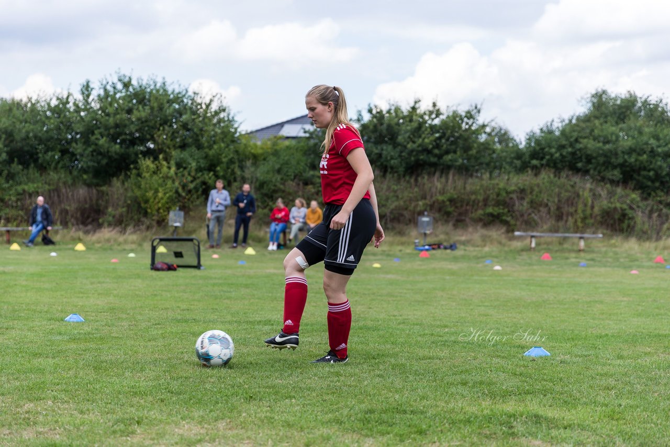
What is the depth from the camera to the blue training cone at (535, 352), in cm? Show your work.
Edges: (523, 353), (550, 353)
Physical span across the line of sight ≈ 20.7 cm
Span in pixels = 550 − 523 = 27 px
Focal length ≈ 700 px
Depth = focal length × physical span ÷ span in pixels = 700 × 20.7 ÷ 27 = 536.7 cm
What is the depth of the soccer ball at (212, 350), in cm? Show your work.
Edges: (195, 348), (234, 348)
Physical span across the line of sight ≈ 26.8 cm
Span in pixels = 234 − 195 = 39 px
Depth = focal length × physical span ÷ span in pixels = 700 × 26.8 ÷ 39 = 481.0 cm
